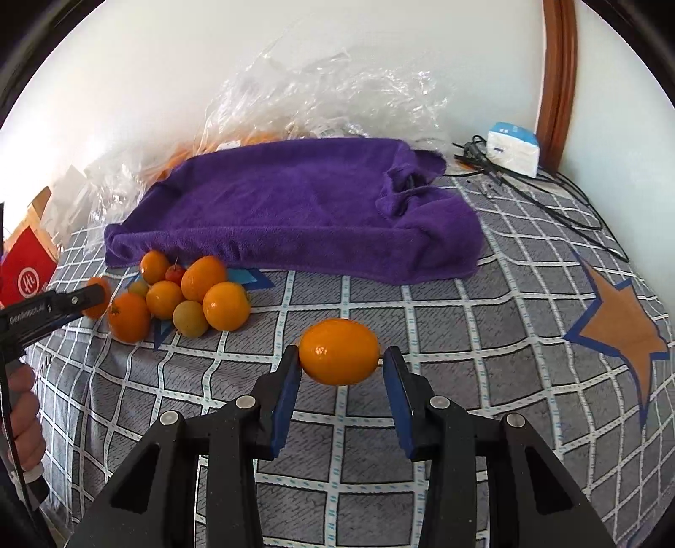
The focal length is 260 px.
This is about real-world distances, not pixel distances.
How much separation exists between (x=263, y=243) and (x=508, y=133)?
0.392m

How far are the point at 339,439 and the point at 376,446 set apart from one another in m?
0.020

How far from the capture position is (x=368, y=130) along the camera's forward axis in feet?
1.084

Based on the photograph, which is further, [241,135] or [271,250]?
[241,135]

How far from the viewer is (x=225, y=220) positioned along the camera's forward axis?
252 millimetres

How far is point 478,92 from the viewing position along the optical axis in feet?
1.141

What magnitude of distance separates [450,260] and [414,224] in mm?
39

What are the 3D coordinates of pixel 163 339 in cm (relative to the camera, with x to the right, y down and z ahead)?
(-14.0, 4.1, 16.5)

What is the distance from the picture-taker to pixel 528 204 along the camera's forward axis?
0.255 m

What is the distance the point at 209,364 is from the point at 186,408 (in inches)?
1.36

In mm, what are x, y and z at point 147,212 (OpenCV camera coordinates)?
(-253, -97, 257)

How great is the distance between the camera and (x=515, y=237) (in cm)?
20.9

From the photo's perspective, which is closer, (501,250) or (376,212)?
(501,250)

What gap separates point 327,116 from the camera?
0.344 meters

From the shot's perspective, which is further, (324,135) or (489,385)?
(324,135)

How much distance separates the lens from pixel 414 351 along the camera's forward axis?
0.150 meters

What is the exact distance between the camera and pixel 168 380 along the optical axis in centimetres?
14.2

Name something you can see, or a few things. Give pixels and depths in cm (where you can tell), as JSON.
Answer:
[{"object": "checked grey cloth", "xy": [376, 449], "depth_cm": 11.4}, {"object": "smooth oval orange fruit", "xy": [340, 352], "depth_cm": 10.3}, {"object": "orange star", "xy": [625, 329]}, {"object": "purple towel", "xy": [295, 202], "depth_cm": 25.9}]
